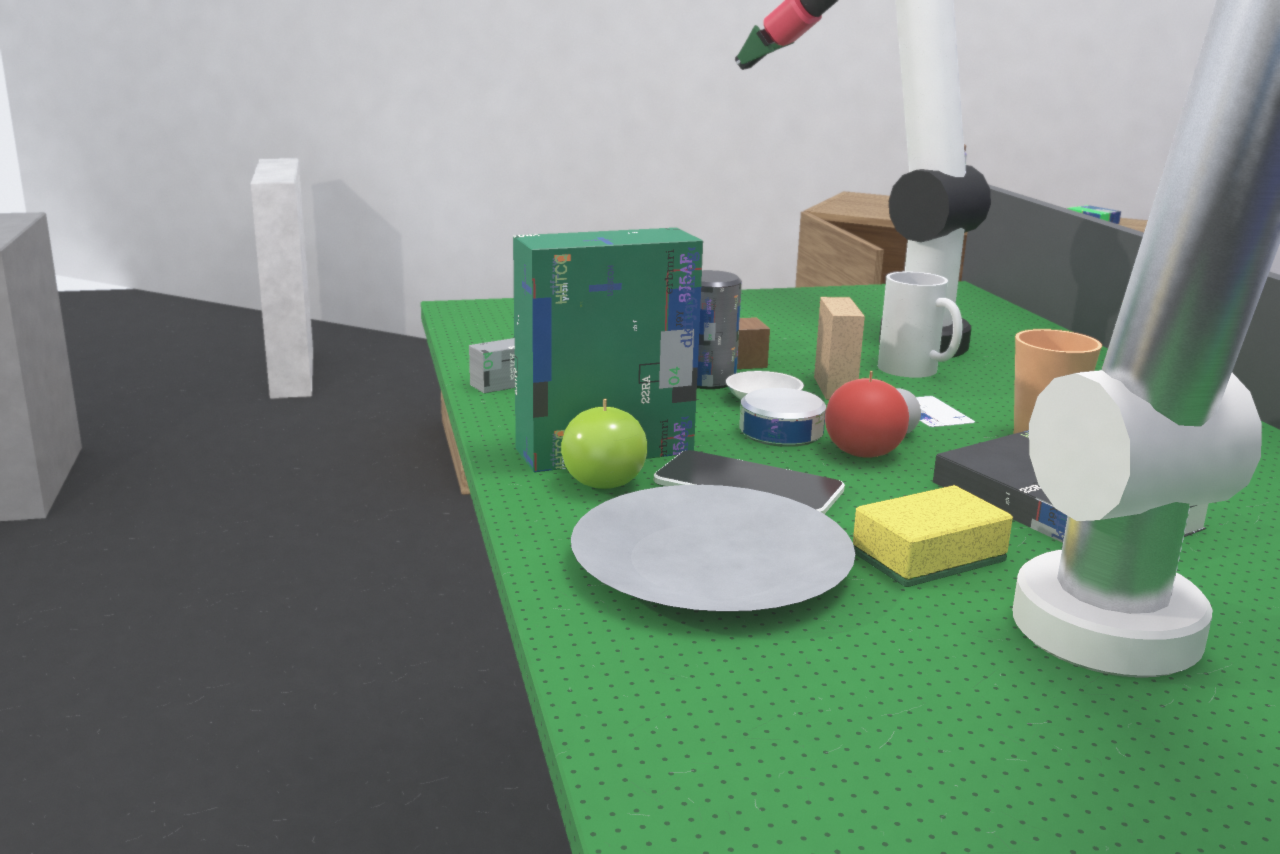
Longest visible extent of the sponge near <931, 535>? Report lengths in centimeters. Just the number. Answer: 12.4
Which is the more distant of the sponge near <931, 535> and the can near <718, 328>? Answer: can
What's the distance from my viewpoint to the box near <606, 335>? Report lengths in centimeters. Just the number. Answer: 105.4
